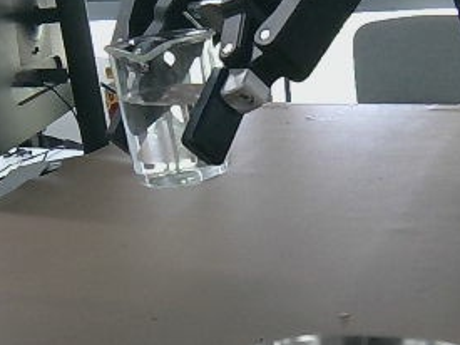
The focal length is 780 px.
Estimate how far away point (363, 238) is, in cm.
73.9
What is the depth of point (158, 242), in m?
0.76
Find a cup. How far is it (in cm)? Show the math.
Position in the image: (159, 71)
Endpoints: (158, 37), (185, 185)
Apparent span = sqrt((185 - 158)^2 + (185 - 37)^2) = 150 px
Real span ≈ 6.7 cm
Distance from the camera = focal length * real span / apparent span = 780 * 6.7 / 150 = 34.8 cm
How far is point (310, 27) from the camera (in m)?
0.33
